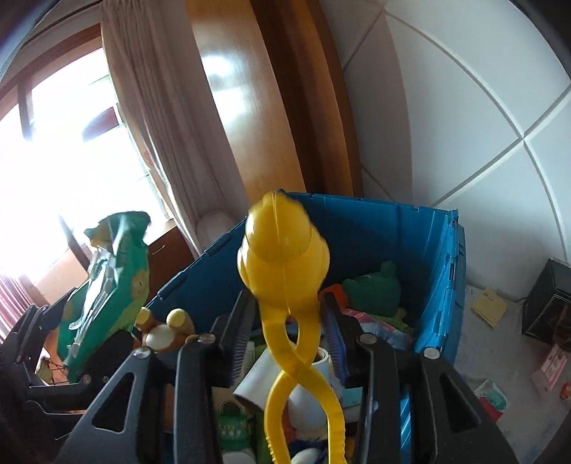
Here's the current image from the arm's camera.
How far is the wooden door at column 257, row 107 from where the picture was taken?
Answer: It's 50.7 centimetres away.
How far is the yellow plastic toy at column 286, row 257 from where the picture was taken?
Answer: It's 10.7 centimetres away.
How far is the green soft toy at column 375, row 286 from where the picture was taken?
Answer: It's 42.4 centimetres away.
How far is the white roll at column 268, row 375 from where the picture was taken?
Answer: It's 21.6 centimetres away.
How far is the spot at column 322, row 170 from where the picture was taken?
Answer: It's 56.2 centimetres away.
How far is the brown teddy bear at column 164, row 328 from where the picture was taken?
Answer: It's 26.4 centimetres away.
